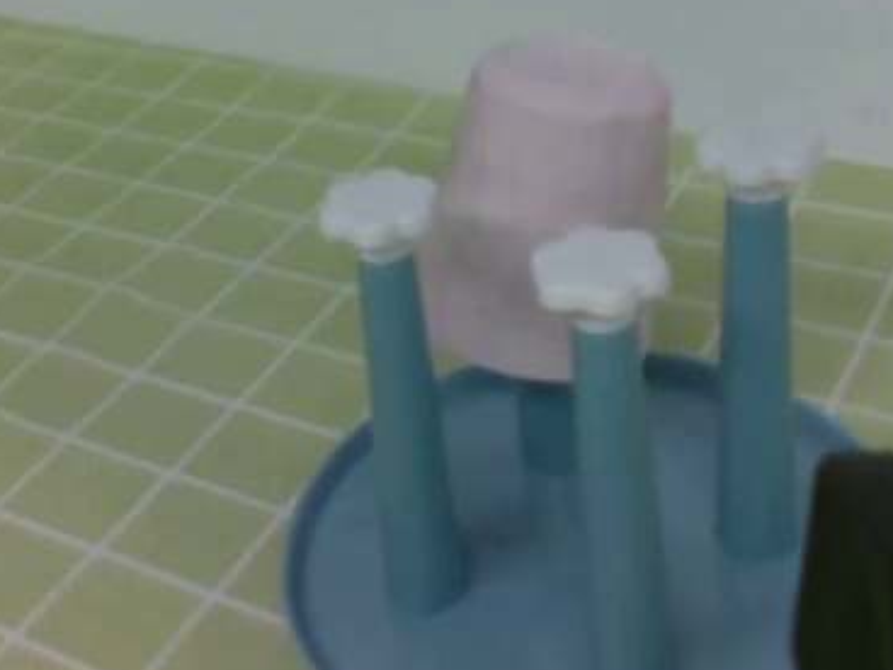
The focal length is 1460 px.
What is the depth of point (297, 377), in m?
0.556
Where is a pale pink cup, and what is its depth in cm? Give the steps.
Location: (564, 127)
Edge pixels: (500, 369), (600, 44)
Apparent size = sqrt((600 - 500)**2 + (369 - 44)**2) = 340 px
Real size ~ 10.2 cm
Distance = focal length * real size / apparent size = 1460 * 10.2 / 340 = 43.8 cm
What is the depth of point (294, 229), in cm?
65.2
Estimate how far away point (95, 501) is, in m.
0.509
